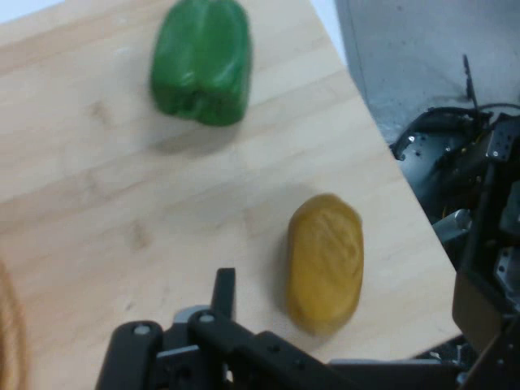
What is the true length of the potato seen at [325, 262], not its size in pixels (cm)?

About 9.1cm.

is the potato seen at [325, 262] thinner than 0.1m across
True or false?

true

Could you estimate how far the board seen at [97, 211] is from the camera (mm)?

Around 350mm.

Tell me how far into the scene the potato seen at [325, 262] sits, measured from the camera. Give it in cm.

The potato seen at [325, 262] sits about 29.5cm away.

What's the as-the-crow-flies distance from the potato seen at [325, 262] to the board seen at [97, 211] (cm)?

16.6cm or so.

